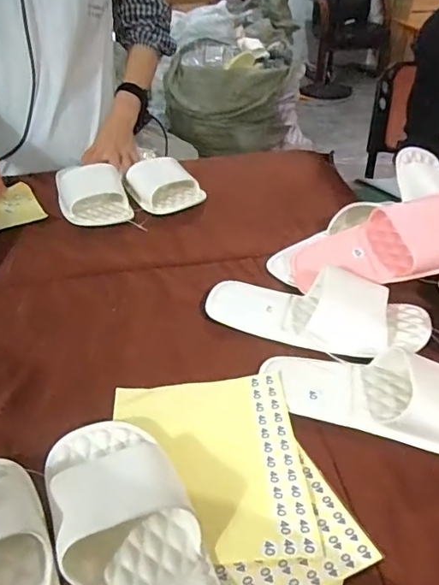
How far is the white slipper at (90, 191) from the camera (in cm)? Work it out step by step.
Edges: (57, 199), (128, 199)
Real span parallel to the image plane ≈ 11.4 cm
Apparent span = 128 − 57 = 71 px
Focal length ≈ 490 px
Depth = focal length × real span / apparent span = 490 × 11.4 / 71 = 78.7 cm
